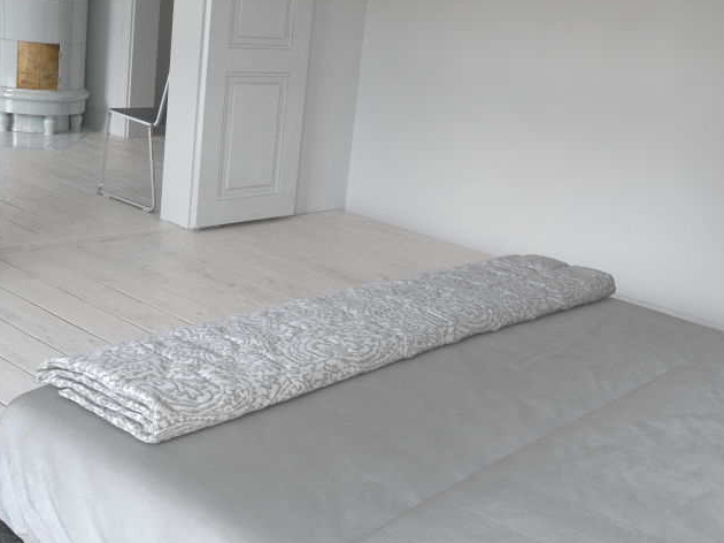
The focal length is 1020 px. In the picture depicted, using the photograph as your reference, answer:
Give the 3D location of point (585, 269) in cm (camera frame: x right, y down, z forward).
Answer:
(57, -1, 261)

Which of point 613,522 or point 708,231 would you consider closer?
point 613,522

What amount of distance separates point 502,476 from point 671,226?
129 inches

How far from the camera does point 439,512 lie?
1390 mm

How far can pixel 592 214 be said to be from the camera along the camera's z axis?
4.75 meters

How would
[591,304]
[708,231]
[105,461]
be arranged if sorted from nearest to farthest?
1. [105,461]
2. [591,304]
3. [708,231]

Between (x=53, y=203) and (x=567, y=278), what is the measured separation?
338 centimetres

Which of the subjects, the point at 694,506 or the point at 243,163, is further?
the point at 243,163

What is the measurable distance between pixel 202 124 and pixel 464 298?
2816 millimetres

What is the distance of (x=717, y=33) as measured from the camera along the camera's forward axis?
4240mm

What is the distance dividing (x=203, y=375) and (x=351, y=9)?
159 inches

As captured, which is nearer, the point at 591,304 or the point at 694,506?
the point at 694,506

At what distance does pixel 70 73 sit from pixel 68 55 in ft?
0.40

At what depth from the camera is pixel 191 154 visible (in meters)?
4.85

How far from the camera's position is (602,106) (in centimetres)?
464

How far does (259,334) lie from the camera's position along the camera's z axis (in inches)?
74.0

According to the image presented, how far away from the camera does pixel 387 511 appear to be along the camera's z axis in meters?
1.43

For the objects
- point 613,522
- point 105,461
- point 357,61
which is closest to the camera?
point 613,522

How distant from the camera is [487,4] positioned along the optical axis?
4963 mm

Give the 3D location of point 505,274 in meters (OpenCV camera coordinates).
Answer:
(0.35, 0.01, 2.48)

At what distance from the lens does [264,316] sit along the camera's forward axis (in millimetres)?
1979

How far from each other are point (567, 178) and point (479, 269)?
8.04ft

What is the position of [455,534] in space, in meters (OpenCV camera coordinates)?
(0.12, 0.34, 1.34)
